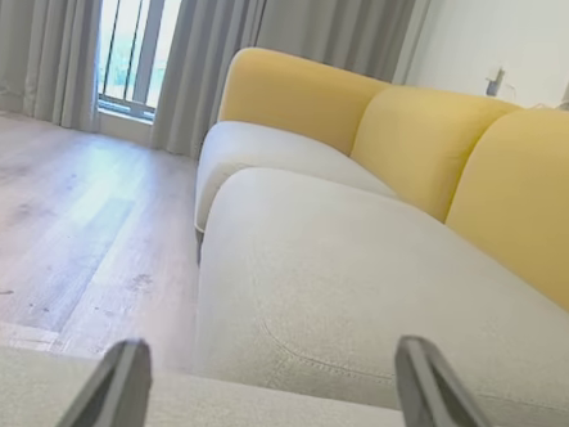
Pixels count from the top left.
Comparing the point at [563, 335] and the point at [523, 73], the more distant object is the point at [523, 73].
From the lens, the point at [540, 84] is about 2.06 m away.
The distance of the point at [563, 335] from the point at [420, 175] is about 1.12 m.
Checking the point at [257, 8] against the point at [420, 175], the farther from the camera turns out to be the point at [257, 8].
